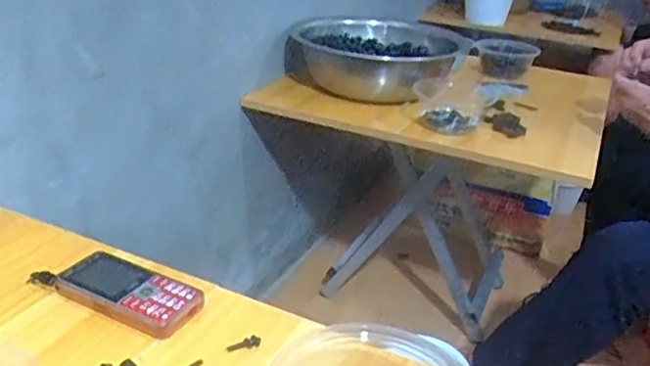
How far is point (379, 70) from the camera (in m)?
1.11
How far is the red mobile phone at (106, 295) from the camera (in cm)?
54.0
